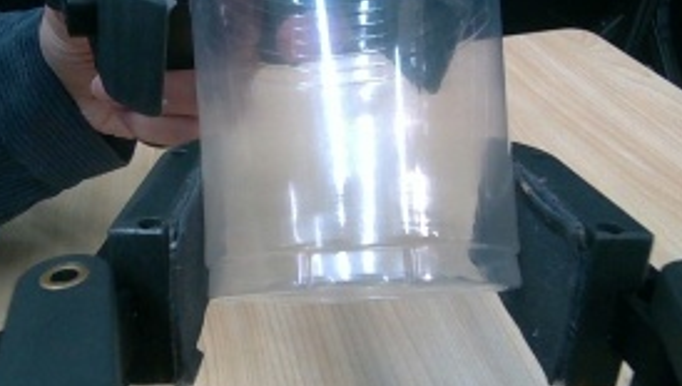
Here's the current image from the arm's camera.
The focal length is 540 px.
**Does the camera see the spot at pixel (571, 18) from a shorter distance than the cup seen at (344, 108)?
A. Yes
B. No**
B

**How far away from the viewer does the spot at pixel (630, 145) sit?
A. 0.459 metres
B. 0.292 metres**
A

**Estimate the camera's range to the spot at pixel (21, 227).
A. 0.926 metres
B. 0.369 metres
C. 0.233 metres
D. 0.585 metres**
B

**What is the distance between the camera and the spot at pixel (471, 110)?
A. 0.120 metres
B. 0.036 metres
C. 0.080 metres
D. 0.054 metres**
C

